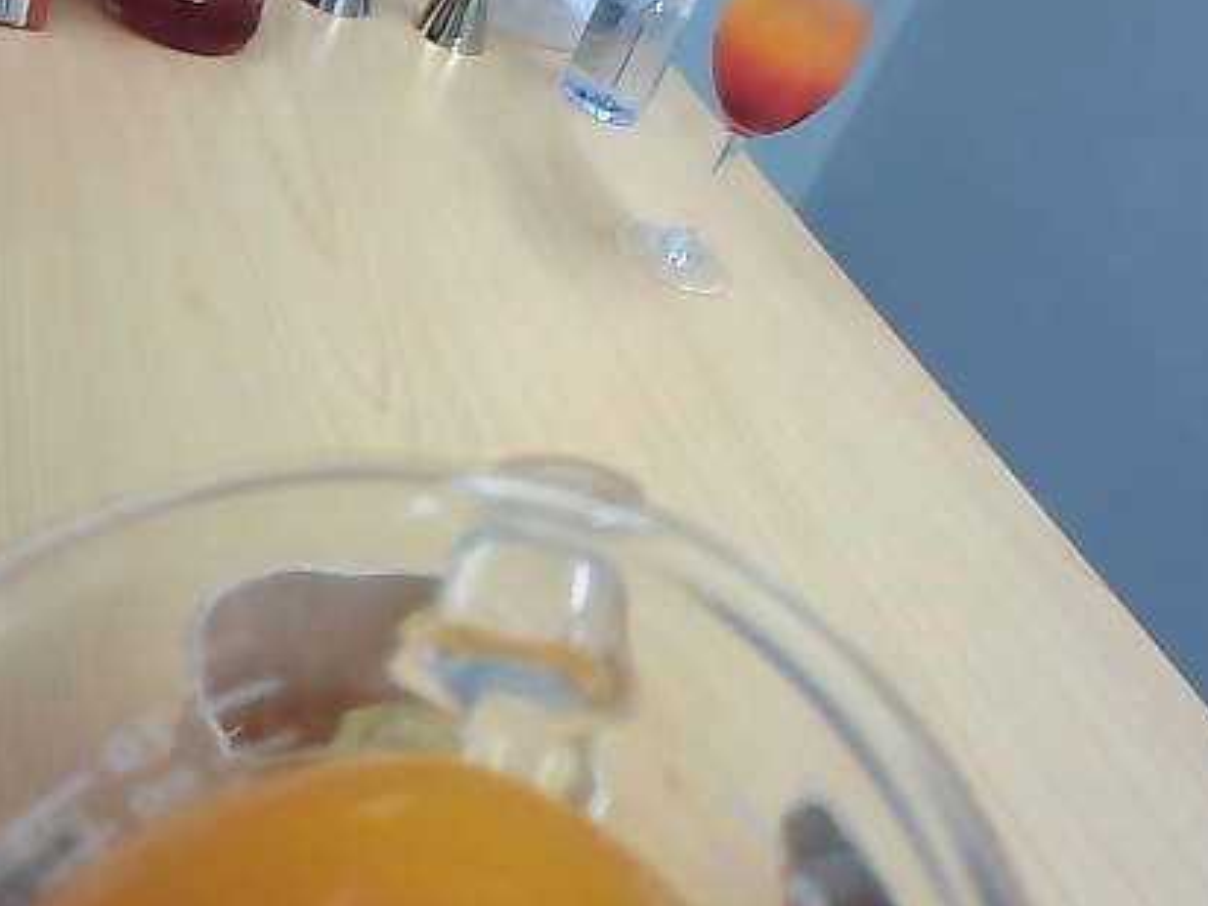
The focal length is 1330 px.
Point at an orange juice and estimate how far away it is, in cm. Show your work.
Pixel: (790, 39)
Endpoints: (720, 26), (841, 87)
Apparent size = sqrt((841 - 720)**2 + (87 - 26)**2) = 136 px
Physical size ~ 7.3 cm
Depth = focal length * physical size / apparent size = 1330 * 7.3 / 136 = 71.4 cm
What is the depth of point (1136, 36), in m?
2.04
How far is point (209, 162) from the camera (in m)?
0.68
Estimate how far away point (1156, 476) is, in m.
1.89
